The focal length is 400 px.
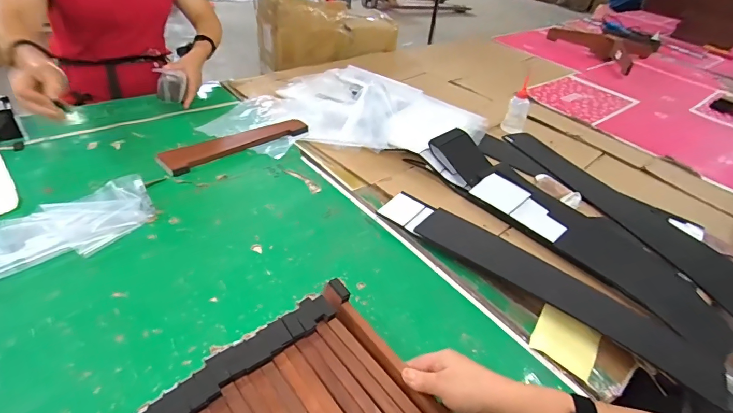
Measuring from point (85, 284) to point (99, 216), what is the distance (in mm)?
133

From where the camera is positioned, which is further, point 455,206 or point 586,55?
point 586,55

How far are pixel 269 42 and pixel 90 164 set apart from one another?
812 millimetres

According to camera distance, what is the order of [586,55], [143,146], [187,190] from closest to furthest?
[187,190] → [143,146] → [586,55]

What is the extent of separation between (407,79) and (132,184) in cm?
97.2

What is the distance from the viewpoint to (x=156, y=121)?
984 mm

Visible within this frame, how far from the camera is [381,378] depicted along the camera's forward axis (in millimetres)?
472

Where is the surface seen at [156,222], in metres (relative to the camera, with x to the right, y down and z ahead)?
(-0.371, 0.027, 0.709)

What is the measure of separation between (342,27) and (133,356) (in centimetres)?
128.8

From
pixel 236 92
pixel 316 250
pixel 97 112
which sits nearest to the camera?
pixel 316 250

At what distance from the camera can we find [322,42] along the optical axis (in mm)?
1466

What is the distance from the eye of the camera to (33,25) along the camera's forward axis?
0.966 m

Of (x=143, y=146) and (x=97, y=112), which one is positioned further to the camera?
(x=97, y=112)

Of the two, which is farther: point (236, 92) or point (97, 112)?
point (236, 92)

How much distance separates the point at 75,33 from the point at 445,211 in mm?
1054

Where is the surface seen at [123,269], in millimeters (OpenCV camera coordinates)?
(-379, 98, 629)

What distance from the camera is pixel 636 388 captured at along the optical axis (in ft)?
1.925

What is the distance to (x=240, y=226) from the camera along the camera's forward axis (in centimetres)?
73.4

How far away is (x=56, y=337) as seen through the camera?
0.530 metres

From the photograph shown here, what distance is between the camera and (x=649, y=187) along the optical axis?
1.025m

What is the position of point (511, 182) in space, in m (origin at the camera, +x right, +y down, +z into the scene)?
(0.314, -0.052, 0.858)

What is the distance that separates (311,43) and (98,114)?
744 millimetres

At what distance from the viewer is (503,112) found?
3.637 ft
